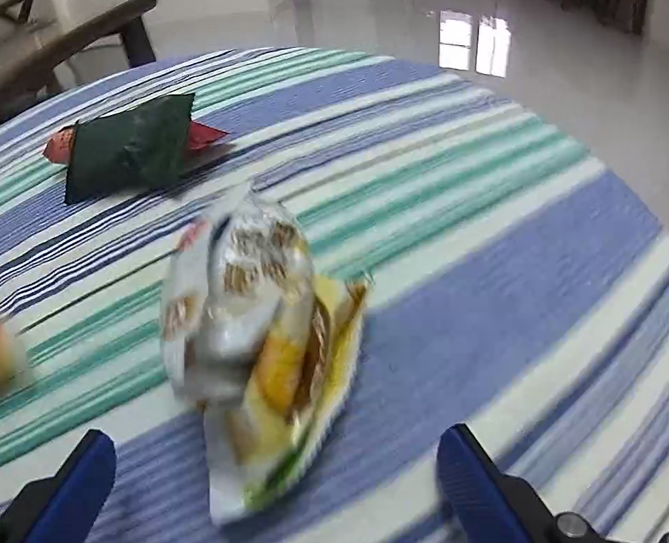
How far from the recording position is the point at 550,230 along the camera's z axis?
185 millimetres

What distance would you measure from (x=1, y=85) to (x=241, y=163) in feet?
1.567

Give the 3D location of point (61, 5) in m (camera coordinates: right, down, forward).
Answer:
(-1.737, -1.914, 2.114)

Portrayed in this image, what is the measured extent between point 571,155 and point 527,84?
159.8cm

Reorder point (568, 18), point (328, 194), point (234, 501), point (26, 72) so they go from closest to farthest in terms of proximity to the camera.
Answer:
point (234, 501)
point (328, 194)
point (26, 72)
point (568, 18)

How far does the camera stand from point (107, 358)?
143mm

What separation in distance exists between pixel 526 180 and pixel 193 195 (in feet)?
0.575

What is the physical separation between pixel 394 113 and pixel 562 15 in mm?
3732

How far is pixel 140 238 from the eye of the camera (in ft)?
0.630

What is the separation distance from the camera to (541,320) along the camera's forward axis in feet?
0.493

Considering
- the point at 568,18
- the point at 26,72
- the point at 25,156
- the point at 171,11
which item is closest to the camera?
the point at 25,156

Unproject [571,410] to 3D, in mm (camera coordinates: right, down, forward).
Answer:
(81, 43, 124)

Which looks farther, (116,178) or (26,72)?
(26,72)

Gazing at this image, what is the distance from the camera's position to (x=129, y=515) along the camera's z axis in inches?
4.05

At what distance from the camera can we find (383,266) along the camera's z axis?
0.171m

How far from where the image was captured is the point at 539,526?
0.068 m

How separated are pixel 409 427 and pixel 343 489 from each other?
0.091ft

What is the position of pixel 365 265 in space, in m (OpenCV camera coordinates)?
(0.012, -0.002, 0.172)

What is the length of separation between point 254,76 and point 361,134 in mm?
143

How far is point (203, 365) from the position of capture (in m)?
0.098

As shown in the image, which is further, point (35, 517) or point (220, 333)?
point (220, 333)

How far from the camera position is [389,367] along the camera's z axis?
139 mm

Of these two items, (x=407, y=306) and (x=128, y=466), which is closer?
(x=128, y=466)
